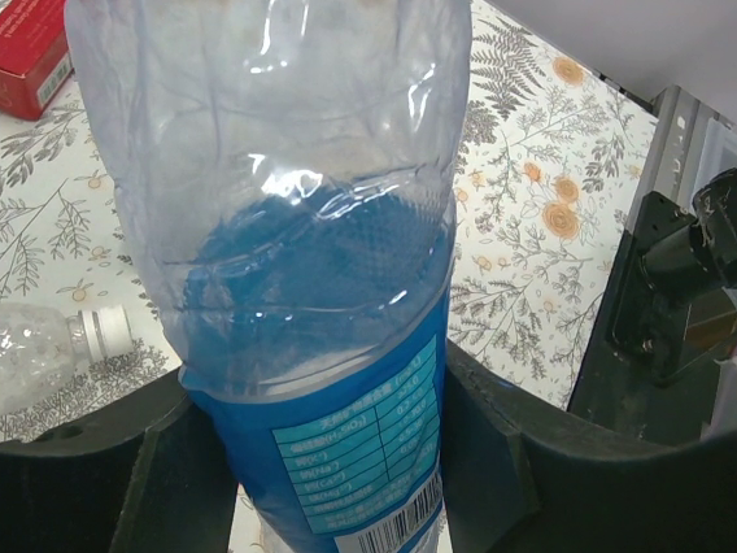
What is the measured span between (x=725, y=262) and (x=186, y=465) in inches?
17.14

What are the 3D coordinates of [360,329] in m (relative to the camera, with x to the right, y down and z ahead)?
(-0.002, 0.009, 0.089)

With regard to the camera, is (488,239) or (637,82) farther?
(637,82)

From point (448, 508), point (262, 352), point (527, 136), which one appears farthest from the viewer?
point (527, 136)

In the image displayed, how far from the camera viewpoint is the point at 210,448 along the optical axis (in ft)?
0.339

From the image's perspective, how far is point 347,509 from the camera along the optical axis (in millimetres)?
104

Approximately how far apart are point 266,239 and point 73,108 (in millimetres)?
384

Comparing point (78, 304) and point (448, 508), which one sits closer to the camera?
point (448, 508)

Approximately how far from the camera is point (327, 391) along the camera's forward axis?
0.287 feet

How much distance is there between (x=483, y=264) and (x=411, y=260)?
36.2 cm

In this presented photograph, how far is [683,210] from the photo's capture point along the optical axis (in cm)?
54.4

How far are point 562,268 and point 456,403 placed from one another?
15.51 inches

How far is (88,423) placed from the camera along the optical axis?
0.078 metres

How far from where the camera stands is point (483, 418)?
9.0 cm

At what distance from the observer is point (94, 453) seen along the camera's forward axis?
5.8 centimetres

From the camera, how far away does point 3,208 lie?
0.334m

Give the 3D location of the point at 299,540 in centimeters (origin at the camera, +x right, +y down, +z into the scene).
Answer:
(-1.5, 5.9, 11.2)

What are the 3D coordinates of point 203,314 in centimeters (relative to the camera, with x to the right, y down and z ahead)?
(-2.8, 0.6, 8.4)

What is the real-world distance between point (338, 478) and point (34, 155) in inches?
14.67

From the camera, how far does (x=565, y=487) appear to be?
5.6 centimetres

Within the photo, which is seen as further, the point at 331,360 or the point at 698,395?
the point at 698,395

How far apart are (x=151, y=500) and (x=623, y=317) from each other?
469 millimetres

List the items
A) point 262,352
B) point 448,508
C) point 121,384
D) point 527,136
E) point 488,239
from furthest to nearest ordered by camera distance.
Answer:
point 527,136 → point 488,239 → point 121,384 → point 448,508 → point 262,352
